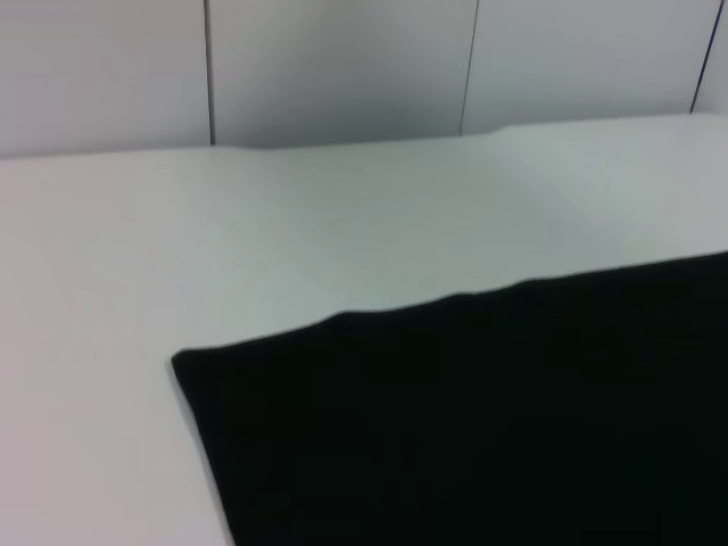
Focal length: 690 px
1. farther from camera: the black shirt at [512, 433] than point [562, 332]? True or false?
false
